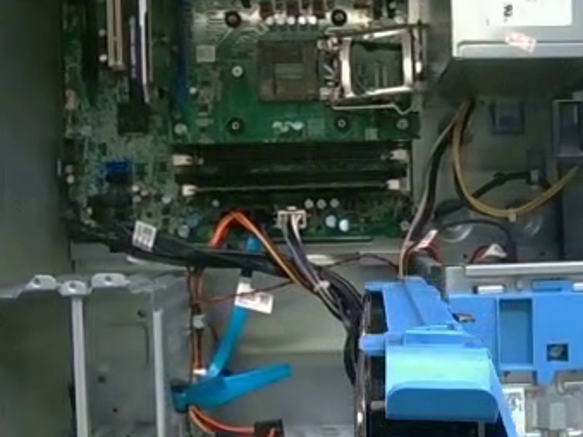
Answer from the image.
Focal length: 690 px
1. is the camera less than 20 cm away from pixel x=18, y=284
no
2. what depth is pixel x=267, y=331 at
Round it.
51 cm
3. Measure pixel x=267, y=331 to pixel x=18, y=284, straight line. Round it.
19 cm
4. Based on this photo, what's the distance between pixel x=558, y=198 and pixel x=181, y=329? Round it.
27 cm
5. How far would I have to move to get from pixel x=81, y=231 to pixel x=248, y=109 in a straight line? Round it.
14 cm
